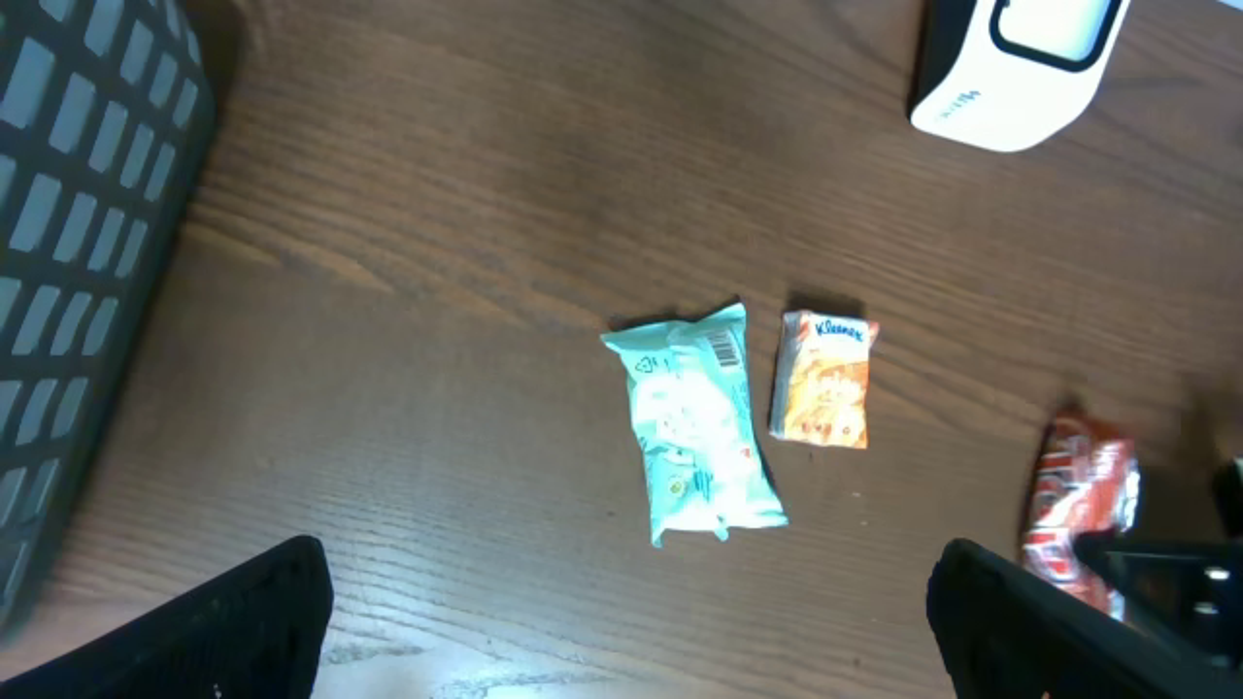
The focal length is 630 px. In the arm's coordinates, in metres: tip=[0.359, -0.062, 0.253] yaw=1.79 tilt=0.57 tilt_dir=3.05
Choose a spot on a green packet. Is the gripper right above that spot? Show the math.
Green packet: pixel (684, 358)
Where the gripper would land: (530, 449)
Gap right in the picture ≈ 0.078 m
Gap up in the picture ≈ 0.051 m
Picture right, in the arm's axes = (cos(yaw), sin(yaw)) = (cos(1.79), sin(1.79)) = (-0.217, 0.976)
Picture up, in the arm's axes = (-sin(yaw), cos(yaw)) = (-0.976, -0.217)
Move = gap right × picture right + gap up × picture up = 0.078 × (-0.217, 0.976) + 0.051 × (-0.976, -0.217) = (-0.067, 0.065) m
Goal = tip + move = (0.359, -0.062) + (-0.067, 0.065) = (0.292, 0.003) m
Distance to move = √((-0.067)² + 0.065²) = 0.093 m
Lined up (within 0.02 m)? 0.093 ≥ 0.02, so no
